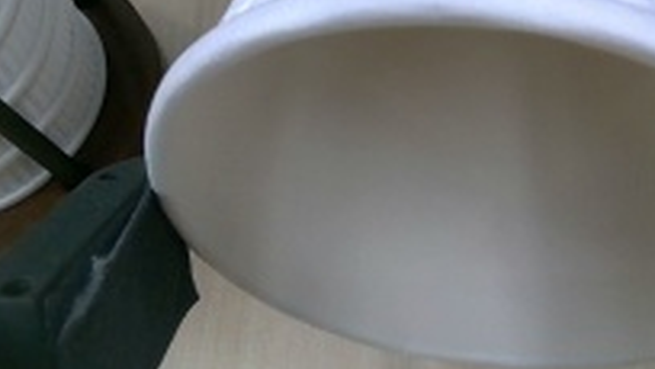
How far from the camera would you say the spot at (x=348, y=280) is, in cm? 10.3
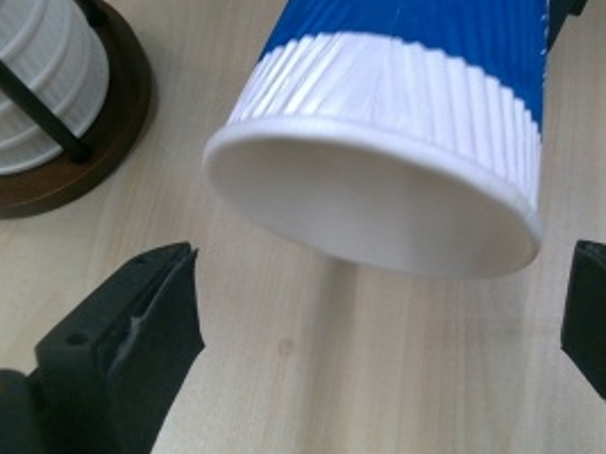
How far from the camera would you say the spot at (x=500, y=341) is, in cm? 17.5
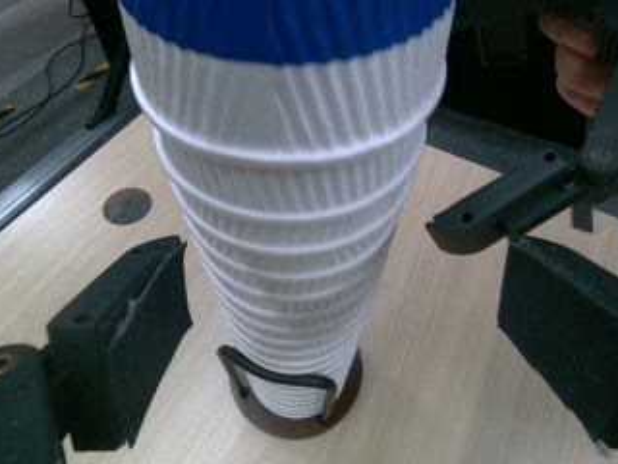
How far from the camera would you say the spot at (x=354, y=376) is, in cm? 33.7
